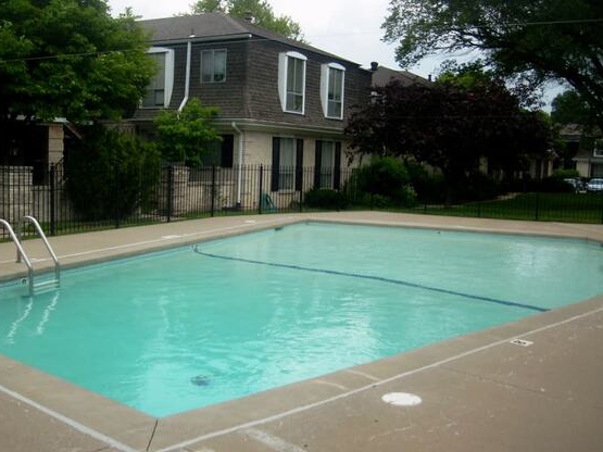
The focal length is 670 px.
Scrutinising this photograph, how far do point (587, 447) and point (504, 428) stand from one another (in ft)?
1.71

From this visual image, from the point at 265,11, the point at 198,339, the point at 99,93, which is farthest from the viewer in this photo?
the point at 265,11

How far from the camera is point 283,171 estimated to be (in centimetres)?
2643

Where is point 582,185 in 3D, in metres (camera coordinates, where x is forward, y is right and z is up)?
(53.64, 22.32, 3.23)

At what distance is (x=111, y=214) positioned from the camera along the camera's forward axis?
60.5 feet

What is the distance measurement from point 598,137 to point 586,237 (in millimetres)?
41620

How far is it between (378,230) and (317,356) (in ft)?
42.0

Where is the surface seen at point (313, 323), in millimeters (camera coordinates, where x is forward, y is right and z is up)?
(9567, 170, -1386)

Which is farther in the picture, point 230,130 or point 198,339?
point 230,130

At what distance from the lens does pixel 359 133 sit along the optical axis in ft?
88.9

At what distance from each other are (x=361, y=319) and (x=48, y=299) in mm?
4789

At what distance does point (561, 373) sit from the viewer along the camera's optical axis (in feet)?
19.6

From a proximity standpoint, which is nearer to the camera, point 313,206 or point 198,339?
point 198,339

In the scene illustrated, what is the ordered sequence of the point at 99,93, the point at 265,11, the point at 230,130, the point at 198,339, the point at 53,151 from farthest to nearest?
the point at 265,11 > the point at 230,130 > the point at 53,151 > the point at 99,93 > the point at 198,339

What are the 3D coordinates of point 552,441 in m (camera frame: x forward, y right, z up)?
(4.43, 1.65, -1.41)

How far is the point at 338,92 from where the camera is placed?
29.4 metres

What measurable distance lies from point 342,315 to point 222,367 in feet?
9.61

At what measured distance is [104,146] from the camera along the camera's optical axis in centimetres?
1813

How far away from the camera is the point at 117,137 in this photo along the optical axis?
61.0 feet

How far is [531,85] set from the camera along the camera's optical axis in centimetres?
3288

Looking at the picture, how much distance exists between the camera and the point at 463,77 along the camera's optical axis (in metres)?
38.0

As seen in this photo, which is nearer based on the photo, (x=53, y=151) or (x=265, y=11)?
(x=53, y=151)

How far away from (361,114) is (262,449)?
956 inches
